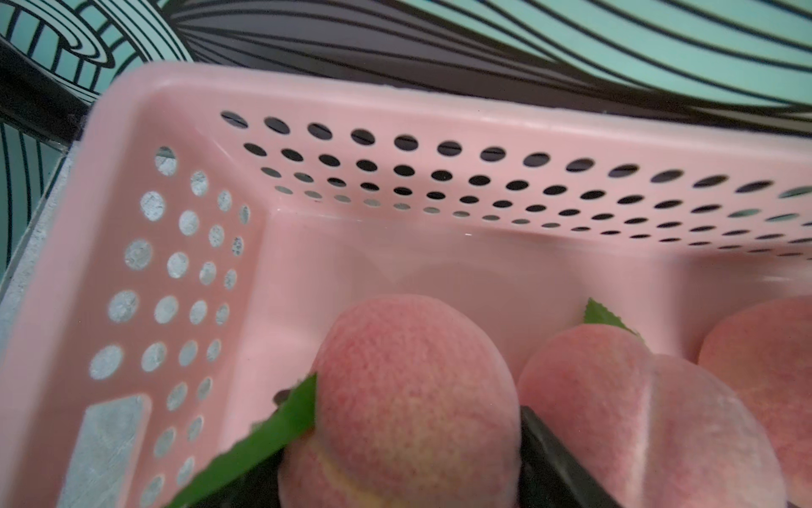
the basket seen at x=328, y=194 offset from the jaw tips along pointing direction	7 centimeters
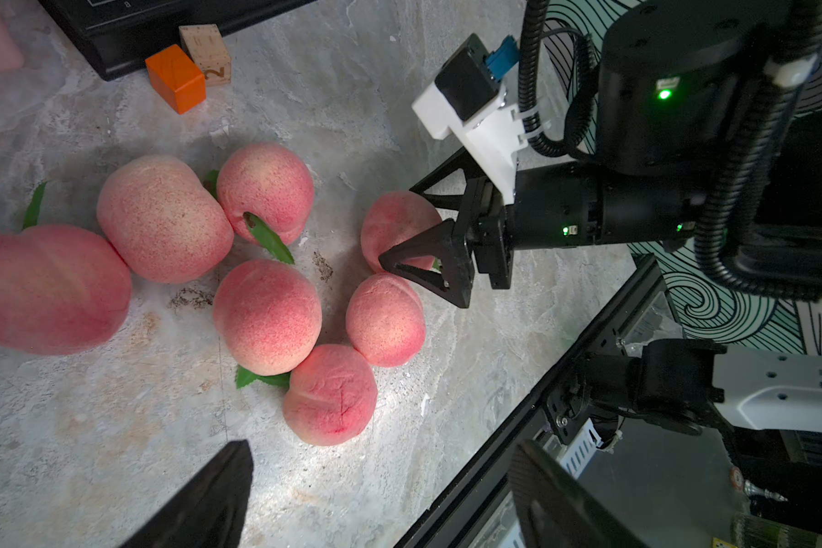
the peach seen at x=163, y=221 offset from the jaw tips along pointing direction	13 centimeters
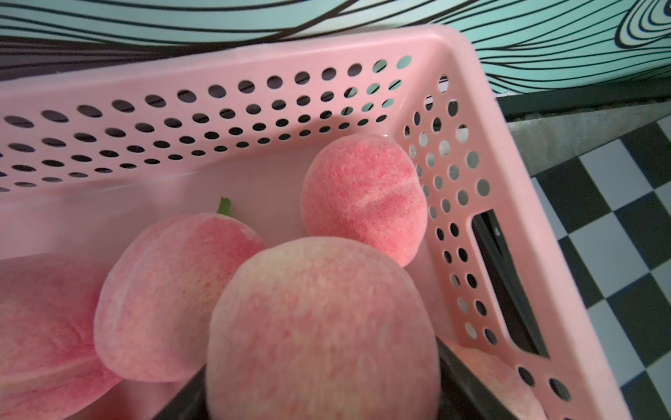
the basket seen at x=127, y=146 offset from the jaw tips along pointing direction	8 centimeters
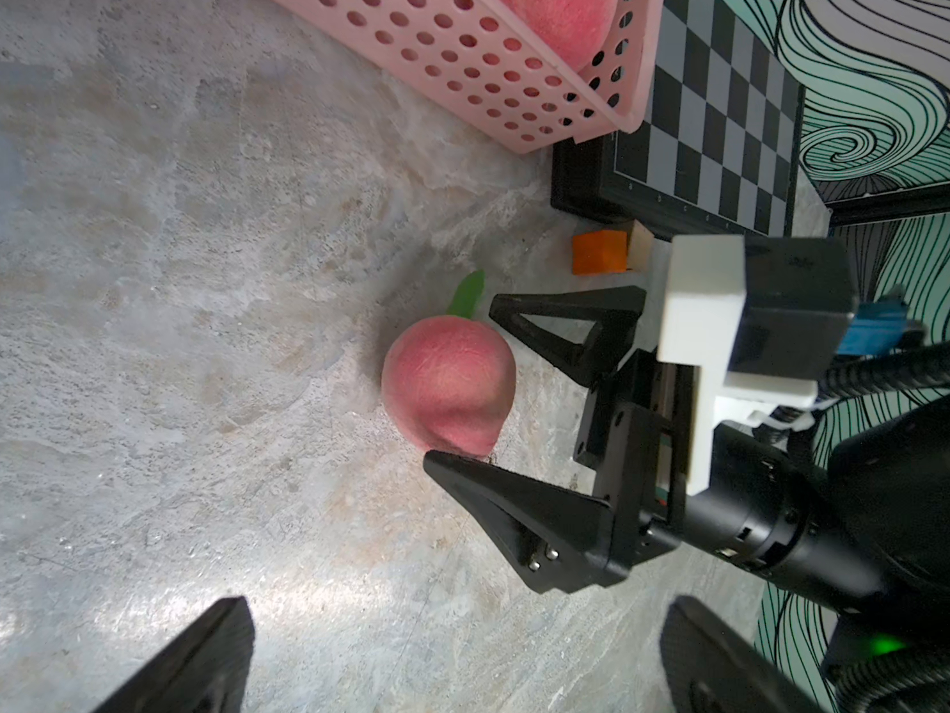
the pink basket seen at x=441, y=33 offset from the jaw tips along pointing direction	19 centimeters
